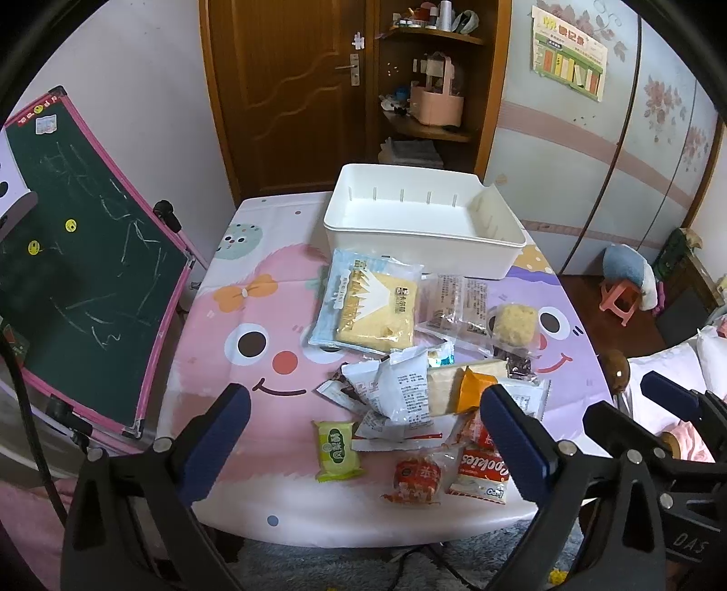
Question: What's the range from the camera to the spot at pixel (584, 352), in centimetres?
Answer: Approximately 34.6 centimetres.

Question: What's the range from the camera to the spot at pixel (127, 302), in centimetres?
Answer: Approximately 44.9 centimetres.

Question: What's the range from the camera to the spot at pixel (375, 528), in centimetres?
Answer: Approximately 21.9 centimetres.

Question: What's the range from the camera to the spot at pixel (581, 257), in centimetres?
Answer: Approximately 130.4 centimetres.

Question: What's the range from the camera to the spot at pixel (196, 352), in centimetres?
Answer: Approximately 35.4 centimetres.

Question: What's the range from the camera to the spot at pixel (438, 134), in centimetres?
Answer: Approximately 88.2 centimetres.

